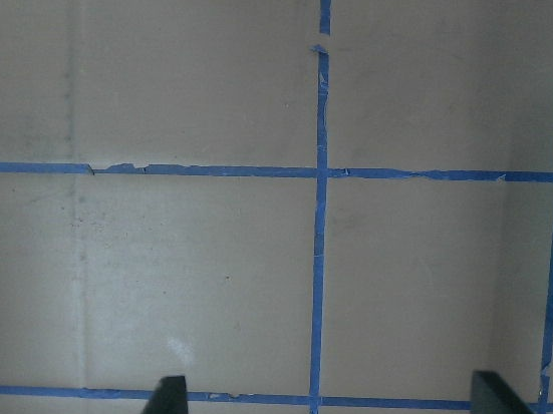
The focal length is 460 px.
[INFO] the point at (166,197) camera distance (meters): 0.477
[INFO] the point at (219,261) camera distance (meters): 0.479
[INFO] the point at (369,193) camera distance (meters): 0.462
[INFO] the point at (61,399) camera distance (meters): 0.507
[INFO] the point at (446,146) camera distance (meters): 0.452
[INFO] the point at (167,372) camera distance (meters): 0.495
